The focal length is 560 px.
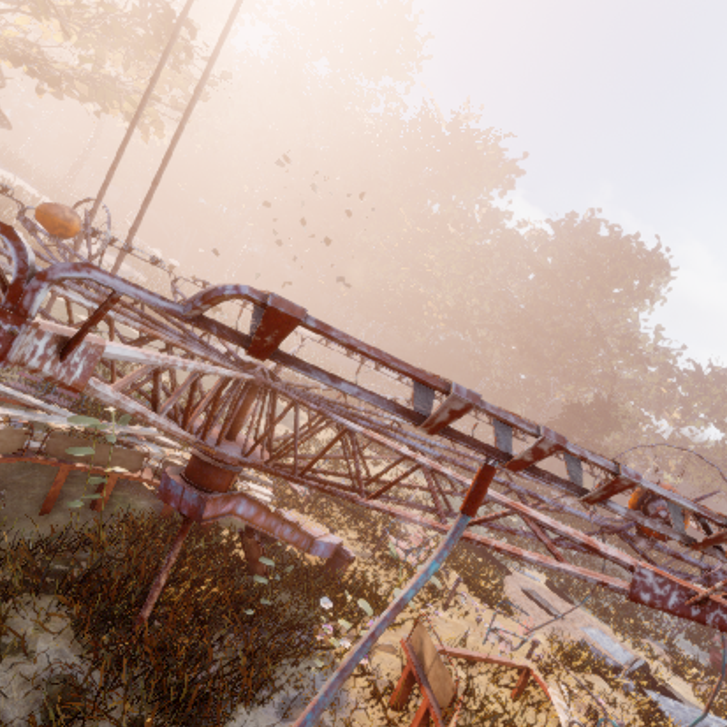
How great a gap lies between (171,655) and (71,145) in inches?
3201

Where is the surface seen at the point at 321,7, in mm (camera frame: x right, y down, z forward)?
(-4444, -38349, 62169)

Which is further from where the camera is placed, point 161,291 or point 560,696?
point 161,291

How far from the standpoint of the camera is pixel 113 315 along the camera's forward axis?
439cm

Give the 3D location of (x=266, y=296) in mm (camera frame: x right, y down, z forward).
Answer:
(-212, -147, 1261)

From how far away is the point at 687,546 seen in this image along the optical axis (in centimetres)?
186

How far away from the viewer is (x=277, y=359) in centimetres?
139

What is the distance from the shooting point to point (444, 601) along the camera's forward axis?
12.0 meters

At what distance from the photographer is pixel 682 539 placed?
1853 millimetres

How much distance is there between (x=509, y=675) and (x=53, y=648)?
761 cm

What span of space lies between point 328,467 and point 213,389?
1453 centimetres

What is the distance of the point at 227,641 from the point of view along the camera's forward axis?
6.56m

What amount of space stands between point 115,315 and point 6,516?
5309 mm

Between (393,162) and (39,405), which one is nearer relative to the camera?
(39,405)

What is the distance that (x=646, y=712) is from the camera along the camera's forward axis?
36.4 ft

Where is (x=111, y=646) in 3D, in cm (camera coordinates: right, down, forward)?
(-273, 309, 613)

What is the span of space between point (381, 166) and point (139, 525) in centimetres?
6376

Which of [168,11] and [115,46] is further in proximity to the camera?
[115,46]

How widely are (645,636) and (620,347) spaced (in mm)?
41015

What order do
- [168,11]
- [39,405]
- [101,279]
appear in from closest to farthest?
[101,279]
[39,405]
[168,11]

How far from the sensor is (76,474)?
32.4 feet

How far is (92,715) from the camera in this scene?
5.24 m

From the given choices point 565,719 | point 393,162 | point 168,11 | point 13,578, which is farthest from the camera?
point 393,162
